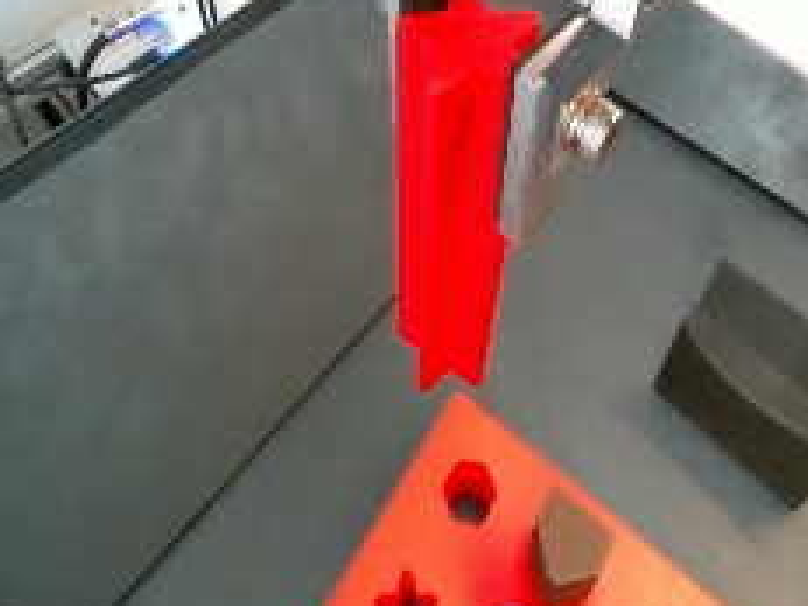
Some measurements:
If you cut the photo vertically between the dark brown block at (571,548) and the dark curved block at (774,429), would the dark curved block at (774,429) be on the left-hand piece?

No

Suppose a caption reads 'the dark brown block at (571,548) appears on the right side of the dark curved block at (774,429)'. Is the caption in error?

Yes

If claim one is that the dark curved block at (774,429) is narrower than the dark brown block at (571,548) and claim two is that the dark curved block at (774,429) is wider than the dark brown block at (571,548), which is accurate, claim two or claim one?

Claim two

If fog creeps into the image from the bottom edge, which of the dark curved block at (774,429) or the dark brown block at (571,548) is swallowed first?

The dark brown block

